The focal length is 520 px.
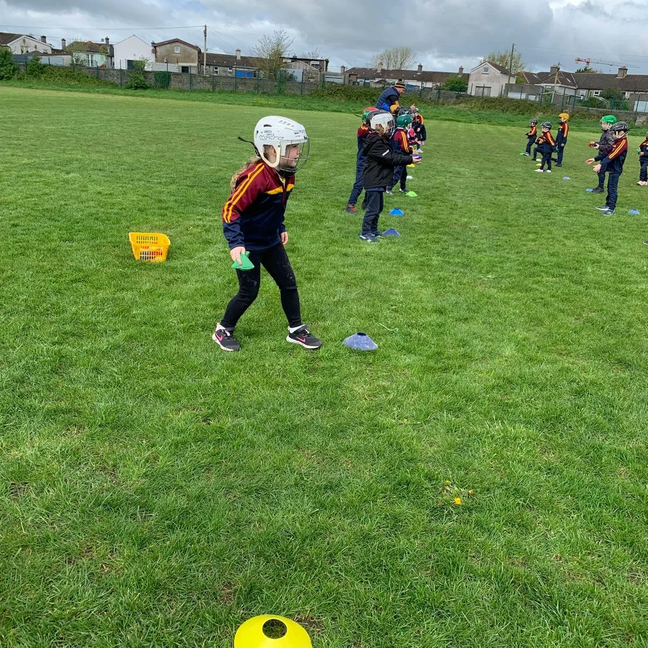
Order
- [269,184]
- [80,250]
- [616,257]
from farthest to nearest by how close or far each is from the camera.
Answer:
[616,257] > [80,250] > [269,184]

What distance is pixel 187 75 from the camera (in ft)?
153

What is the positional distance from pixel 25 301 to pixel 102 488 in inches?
120

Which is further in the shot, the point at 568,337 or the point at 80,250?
the point at 80,250

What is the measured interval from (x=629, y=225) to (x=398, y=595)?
10.2 metres

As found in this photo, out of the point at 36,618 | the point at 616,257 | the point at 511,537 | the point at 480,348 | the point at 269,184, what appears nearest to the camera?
the point at 36,618

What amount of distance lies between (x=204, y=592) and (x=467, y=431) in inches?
80.6

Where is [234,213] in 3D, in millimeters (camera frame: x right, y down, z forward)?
(-705, -871, 4062)

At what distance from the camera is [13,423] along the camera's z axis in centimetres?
338

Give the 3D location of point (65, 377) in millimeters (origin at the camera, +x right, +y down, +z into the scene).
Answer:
(-1967, 405, 3941)

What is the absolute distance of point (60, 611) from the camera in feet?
7.37

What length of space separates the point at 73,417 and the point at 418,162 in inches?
608

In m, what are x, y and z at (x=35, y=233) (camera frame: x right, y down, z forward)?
(-4.01, -1.26, 7.20)

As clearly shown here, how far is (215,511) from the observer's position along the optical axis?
2820 mm

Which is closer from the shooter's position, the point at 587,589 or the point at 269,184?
the point at 587,589

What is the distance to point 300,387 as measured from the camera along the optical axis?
160 inches

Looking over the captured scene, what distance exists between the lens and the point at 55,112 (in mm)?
22156

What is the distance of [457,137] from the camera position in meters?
26.2

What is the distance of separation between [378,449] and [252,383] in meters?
1.19

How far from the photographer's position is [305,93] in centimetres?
4778

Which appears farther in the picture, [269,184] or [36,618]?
[269,184]

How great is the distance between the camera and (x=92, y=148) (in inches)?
561

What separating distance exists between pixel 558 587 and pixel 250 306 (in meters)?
3.87
